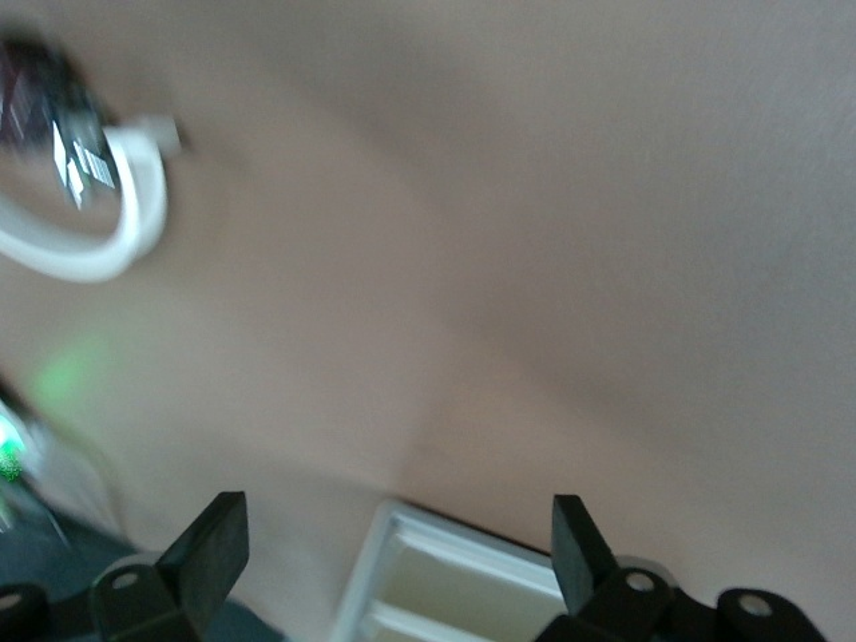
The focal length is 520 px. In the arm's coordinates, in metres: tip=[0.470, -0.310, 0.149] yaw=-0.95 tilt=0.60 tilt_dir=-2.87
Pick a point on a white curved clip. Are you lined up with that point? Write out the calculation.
White curved clip: at (58, 253)
Where the gripper would land, going straight down: (475, 271)
Offset right in the picture ~ -0.276 m
Offset up in the picture ~ -0.013 m (measured parallel to the ground, though from here the point appears above the landing spot)
Picture right, in the arm's axes = (cos(yaw), sin(yaw)) = (cos(-0.95), sin(-0.95)) = (0.582, -0.813)
Picture up, in the arm's axes = (-sin(yaw), cos(yaw)) = (0.813, 0.582)
Move = offset right * picture right + offset up * picture up = -0.276 * (0.582, -0.813) + (-0.013) * (0.813, 0.582) = (-0.171, 0.217) m
Target = tip + move = (0.470, -0.310) + (-0.171, 0.217) = (0.299, -0.093) m
Distance to move = sqrt((-0.171)**2 + 0.217**2) = 0.276 m
Lined up (within 0.02 m)? 0.276 >= 0.02, so no
